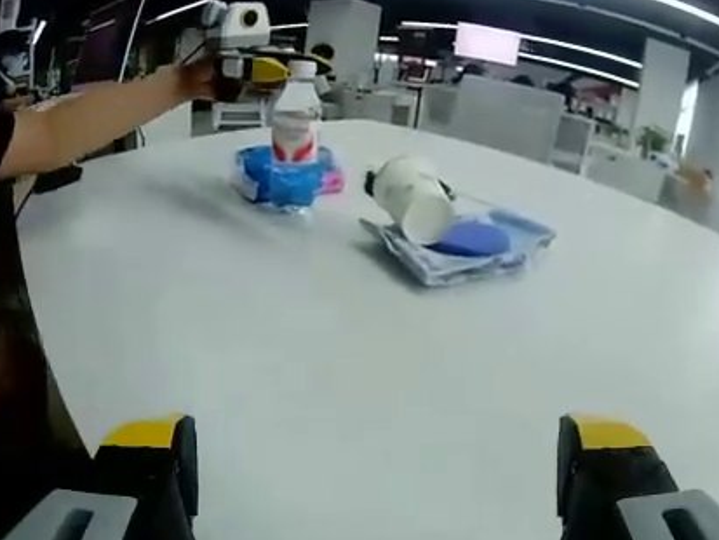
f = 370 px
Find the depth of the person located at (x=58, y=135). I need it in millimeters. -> 306
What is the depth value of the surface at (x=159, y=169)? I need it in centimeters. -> 57.2
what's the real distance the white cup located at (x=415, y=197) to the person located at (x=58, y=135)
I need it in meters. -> 0.420
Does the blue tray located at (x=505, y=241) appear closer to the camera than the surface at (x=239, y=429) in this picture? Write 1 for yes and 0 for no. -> 0
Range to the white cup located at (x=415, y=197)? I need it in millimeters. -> 333
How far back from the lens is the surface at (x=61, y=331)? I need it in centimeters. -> 21.1
